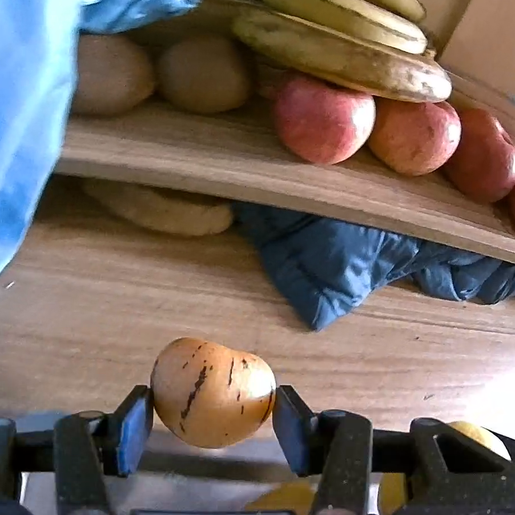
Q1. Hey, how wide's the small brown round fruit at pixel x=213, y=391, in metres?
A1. Looks like 0.042 m.

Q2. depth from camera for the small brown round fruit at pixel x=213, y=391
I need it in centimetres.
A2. About 13.1 cm.

